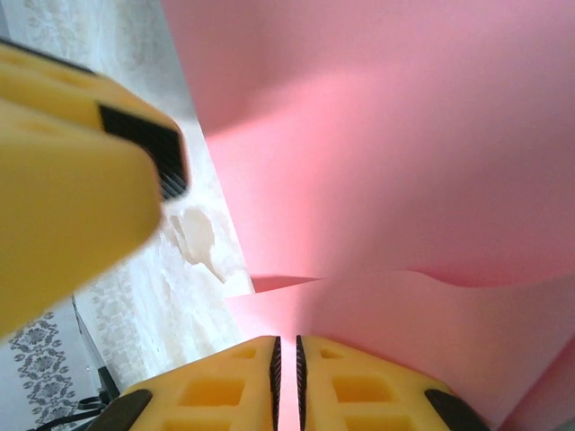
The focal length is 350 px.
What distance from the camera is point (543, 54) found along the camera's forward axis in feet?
0.143

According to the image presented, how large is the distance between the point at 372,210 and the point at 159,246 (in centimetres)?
13.9

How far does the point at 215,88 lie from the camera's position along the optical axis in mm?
105

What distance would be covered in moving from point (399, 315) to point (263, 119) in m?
0.057

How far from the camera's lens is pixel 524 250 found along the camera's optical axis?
0.050 m

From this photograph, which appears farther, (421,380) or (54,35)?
(54,35)

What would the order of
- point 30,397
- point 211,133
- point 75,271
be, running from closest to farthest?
point 75,271
point 211,133
point 30,397

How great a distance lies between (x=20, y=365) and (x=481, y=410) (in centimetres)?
78.2

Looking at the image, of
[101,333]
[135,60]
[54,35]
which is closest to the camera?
[135,60]

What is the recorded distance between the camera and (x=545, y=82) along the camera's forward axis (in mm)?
44

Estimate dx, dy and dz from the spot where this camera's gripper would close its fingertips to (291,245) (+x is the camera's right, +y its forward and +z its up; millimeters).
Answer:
(0, 0, 28)

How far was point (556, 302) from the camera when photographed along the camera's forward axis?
0.048 meters

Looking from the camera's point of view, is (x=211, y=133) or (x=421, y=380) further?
(x=211, y=133)

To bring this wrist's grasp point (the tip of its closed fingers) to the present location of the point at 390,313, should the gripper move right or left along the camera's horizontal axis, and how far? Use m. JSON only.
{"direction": "right", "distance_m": 0.020}

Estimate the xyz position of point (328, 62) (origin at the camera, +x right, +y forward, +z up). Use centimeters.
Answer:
(0.8, 6.9, 3.1)

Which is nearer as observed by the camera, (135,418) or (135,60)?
(135,418)

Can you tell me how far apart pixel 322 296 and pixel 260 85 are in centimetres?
5.5

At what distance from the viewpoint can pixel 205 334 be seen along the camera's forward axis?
0.523 feet

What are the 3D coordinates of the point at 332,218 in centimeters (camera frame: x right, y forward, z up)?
(1.0, 7.9, 0.0)

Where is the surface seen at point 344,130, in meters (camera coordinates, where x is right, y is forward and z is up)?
(0.011, 0.070, 0.018)

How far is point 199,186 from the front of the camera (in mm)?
129

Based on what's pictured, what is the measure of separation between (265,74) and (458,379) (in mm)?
77

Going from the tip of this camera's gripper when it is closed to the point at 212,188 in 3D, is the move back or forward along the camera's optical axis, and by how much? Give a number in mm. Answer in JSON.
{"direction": "forward", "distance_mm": 29}

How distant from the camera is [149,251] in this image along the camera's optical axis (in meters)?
0.197

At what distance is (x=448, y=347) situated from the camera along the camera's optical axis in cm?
6.2

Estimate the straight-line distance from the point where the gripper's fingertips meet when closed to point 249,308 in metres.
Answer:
0.031
